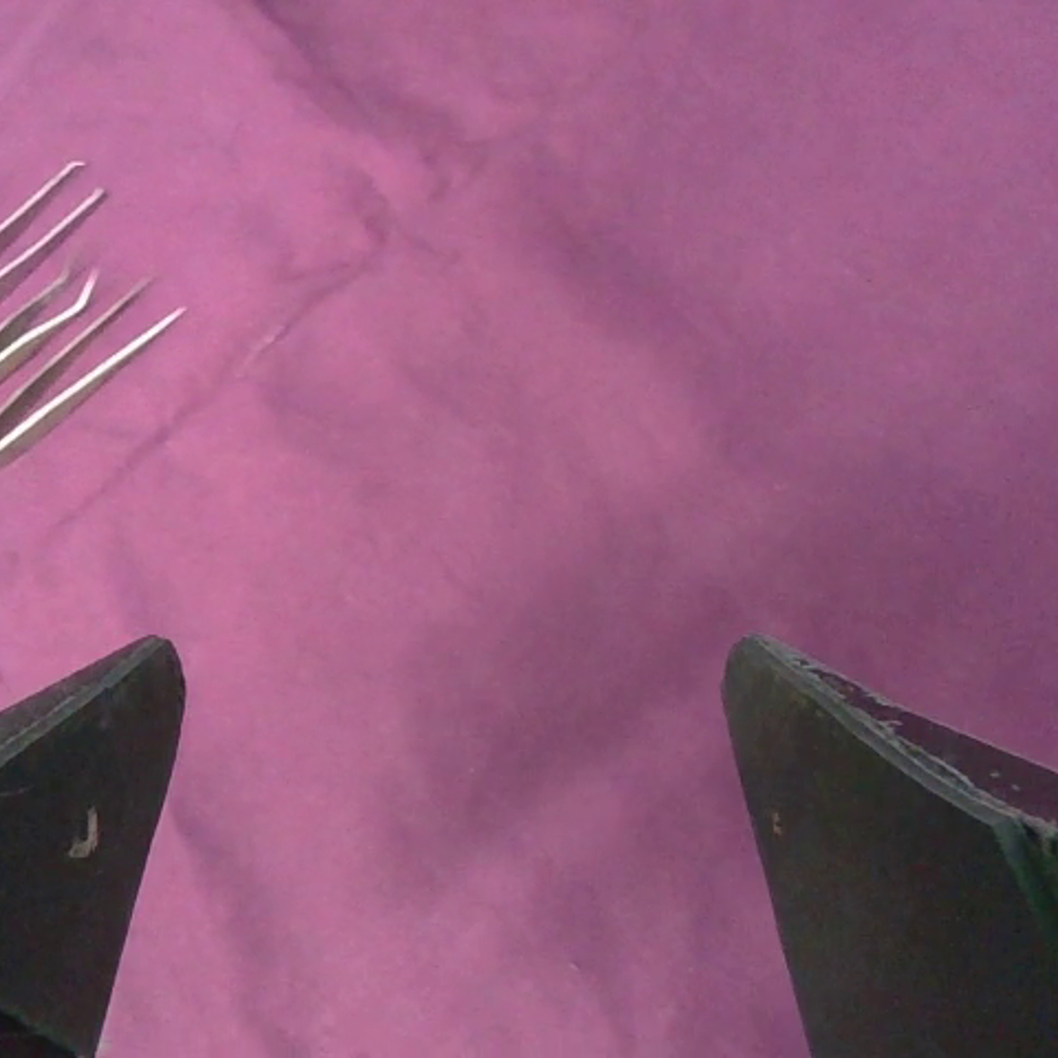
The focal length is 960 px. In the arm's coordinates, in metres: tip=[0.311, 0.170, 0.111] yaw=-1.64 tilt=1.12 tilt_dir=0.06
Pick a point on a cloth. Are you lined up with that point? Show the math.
Cloth: pixel (807, 320)
Going straight down, the gripper lands at: (559, 697)
Gap right in the picture ≈ 0.069 m
Gap up in the picture ≈ 0.096 m
Picture right, in the arm's axes = (cos(yaw), sin(yaw)) = (cos(-1.64), sin(-1.64)) = (-0.069, -0.998)
Picture up, in the arm's axes = (-sin(yaw), cos(yaw)) = (0.998, -0.069)
Move = gap right · picture right + gap up · picture up = 0.069 · (-0.069, -0.998) + 0.096 · (0.998, -0.069) = (0.091, -0.075) m
New position = tip + move = (0.311, 0.170) + (0.091, -0.075) = (0.402, 0.095) m
Length of the move = √(0.091² + (-0.075)²) = 0.118 m
Lined up (within 0.02 m)? 0.118 ≥ 0.02, so no
